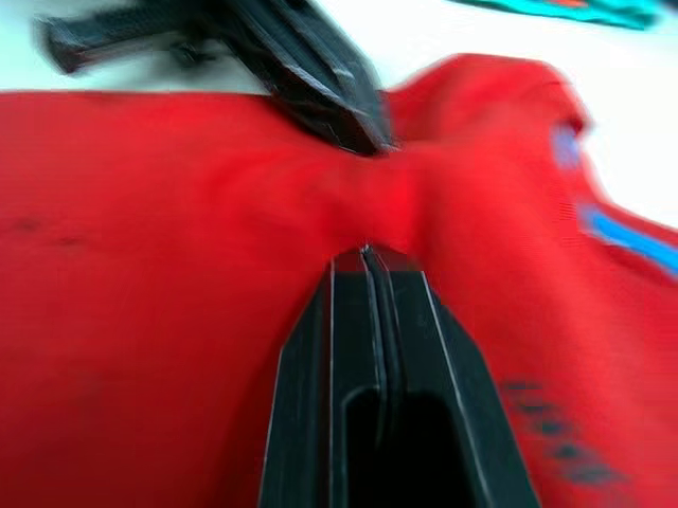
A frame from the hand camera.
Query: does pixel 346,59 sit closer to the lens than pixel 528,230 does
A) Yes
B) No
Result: B
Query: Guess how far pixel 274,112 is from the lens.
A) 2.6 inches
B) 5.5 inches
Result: B
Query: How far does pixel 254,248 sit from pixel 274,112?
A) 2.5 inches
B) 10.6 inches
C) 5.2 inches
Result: A
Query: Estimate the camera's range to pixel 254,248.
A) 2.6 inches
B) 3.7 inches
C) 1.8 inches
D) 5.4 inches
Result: B
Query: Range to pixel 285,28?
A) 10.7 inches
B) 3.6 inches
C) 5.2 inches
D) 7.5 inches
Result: C
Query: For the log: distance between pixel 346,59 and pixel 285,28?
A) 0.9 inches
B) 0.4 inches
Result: A
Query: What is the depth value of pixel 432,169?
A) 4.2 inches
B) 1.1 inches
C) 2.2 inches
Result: A
